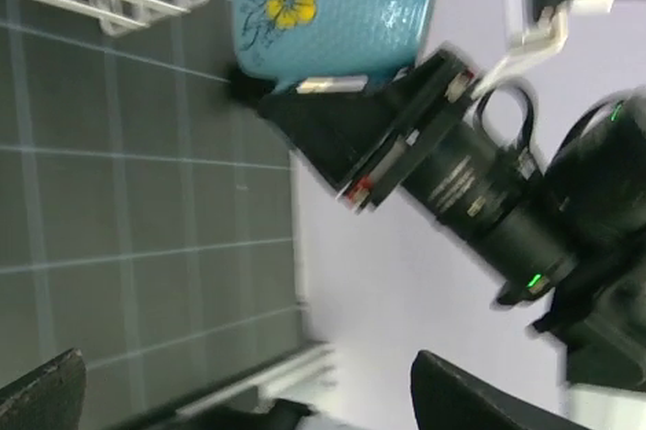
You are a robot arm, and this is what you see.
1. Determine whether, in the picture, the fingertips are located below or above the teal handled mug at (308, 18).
below
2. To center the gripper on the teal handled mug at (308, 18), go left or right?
right
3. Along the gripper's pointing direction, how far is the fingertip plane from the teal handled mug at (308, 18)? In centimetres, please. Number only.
22.3
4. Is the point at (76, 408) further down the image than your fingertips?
yes
